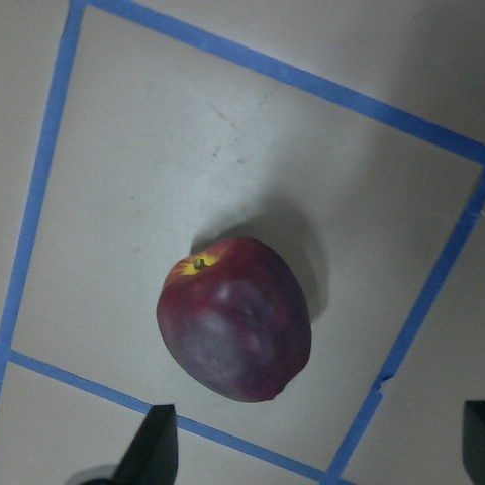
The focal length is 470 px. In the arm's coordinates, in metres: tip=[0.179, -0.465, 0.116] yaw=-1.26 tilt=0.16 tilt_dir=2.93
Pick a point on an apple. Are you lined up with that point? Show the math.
Apple: pixel (231, 307)
Where the gripper would land: (318, 287)
Gap right in the image ≈ -0.042 m
Gap up in the image ≈ 0.010 m, after correcting for the viewing angle (in raw pixels, the point is below the landing spot)
Image right, in the arm's axes = (cos(yaw), sin(yaw)) = (cos(-1.26), sin(-1.26)) = (0.306, -0.952)
Image up, in the arm's axes = (-sin(yaw), cos(yaw)) = (0.952, 0.306)
Move = gap right × image right + gap up × image up = -0.042 × (0.306, -0.952) + 0.010 × (0.952, 0.306) = (-0.003, 0.043) m
Target = tip + move = (0.179, -0.465) + (-0.003, 0.043) = (0.176, -0.422) m
Distance to move = √((-0.003)² + 0.043²) = 0.043 m
Lined up (within 0.02 m)? 0.043 ≥ 0.02, so no
